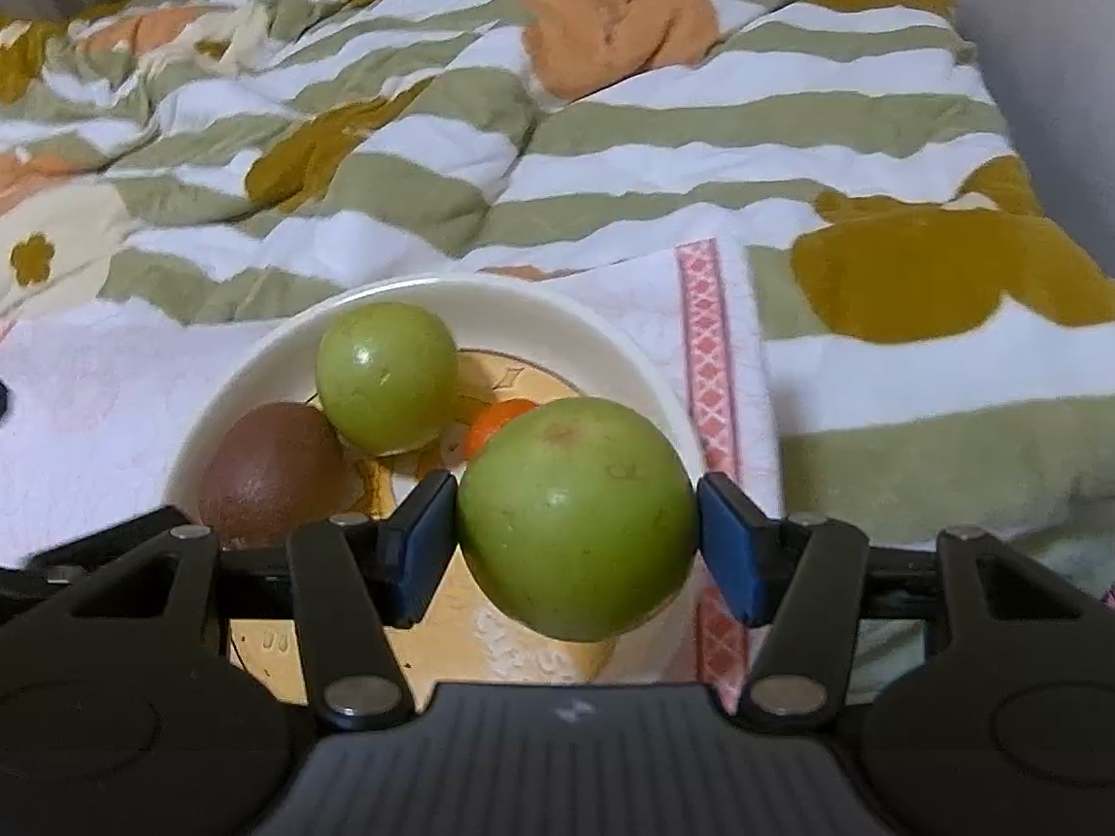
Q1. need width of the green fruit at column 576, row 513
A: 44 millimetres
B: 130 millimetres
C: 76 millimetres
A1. A

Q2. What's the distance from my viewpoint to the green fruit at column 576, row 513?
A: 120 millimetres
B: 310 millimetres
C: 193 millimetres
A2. A

